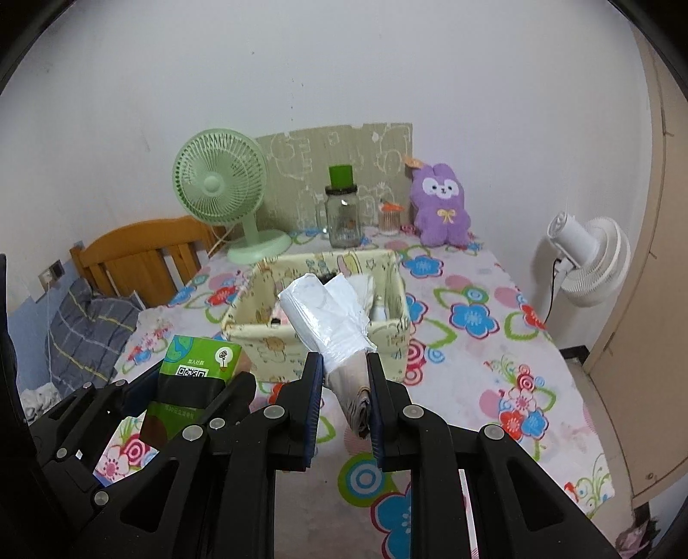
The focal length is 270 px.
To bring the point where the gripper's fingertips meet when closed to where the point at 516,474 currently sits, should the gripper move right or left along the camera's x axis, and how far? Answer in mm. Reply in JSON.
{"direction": "right", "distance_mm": 47}

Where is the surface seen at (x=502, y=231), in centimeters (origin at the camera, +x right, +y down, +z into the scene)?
(48.4, -18.9, 68.1)

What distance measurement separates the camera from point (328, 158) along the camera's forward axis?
2.025ft

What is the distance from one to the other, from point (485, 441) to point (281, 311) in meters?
0.297

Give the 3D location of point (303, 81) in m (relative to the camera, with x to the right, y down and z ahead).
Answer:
(-0.094, -0.528, 0.494)

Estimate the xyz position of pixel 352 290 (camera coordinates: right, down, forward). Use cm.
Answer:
(0.6, -0.2, 14.0)

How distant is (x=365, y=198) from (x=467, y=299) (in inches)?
15.83

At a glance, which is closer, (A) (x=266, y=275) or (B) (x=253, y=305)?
(B) (x=253, y=305)

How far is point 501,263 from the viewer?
29.15 inches

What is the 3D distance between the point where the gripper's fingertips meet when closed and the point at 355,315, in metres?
0.027

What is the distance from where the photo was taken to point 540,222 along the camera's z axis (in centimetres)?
64.3

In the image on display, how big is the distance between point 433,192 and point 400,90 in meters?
0.280

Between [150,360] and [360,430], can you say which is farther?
[150,360]

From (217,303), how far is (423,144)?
60.7cm

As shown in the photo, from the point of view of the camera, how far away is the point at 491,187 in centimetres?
61.2

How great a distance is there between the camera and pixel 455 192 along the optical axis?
0.548 meters

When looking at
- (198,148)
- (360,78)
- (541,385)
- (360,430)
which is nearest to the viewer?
(360,430)

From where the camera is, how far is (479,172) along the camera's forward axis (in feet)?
1.950

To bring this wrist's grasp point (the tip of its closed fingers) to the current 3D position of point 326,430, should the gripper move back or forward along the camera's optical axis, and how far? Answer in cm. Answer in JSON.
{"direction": "forward", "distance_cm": 12.4}

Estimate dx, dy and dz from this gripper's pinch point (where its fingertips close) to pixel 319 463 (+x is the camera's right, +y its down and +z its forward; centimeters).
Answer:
(-2.3, 12.9, 9.3)

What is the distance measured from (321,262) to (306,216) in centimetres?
38.8

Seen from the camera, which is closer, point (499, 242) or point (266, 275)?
point (266, 275)

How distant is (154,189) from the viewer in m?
0.657

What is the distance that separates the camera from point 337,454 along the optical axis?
22.8 centimetres

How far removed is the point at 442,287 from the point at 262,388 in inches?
13.05

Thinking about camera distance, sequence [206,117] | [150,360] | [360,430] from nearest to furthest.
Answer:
[360,430] < [150,360] < [206,117]

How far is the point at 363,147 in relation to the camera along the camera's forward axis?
1.949 ft
